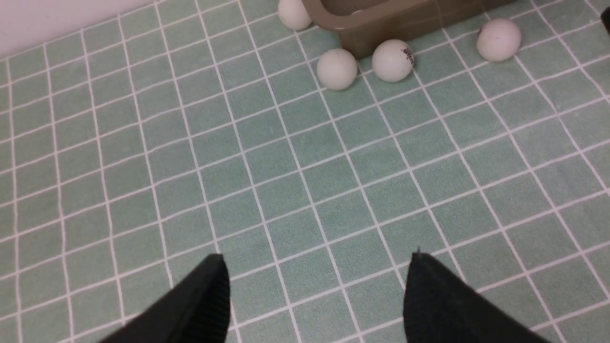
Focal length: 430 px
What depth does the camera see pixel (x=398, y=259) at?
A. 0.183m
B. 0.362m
B. 0.362m
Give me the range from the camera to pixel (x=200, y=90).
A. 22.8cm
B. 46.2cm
B. 46.2cm
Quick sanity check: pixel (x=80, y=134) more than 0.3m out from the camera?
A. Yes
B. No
A. Yes
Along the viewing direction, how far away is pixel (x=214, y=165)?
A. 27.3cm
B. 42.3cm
B. 42.3cm
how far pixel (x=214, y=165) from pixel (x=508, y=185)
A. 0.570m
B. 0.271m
B. 0.271m
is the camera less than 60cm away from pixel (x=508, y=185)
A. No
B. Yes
B. Yes
